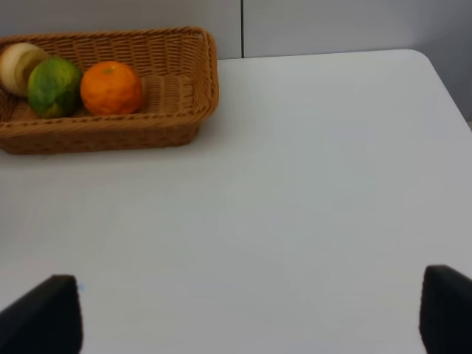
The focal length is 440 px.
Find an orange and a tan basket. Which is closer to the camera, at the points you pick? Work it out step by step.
Orange: at (110, 86), depth ≈ 52.6 cm
Tan basket: at (174, 59), depth ≈ 61.7 cm
Compare the depths: 52.6 < 61.7
Closer: orange
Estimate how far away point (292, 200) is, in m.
0.48
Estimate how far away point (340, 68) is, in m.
0.65
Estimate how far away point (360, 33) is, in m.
0.65
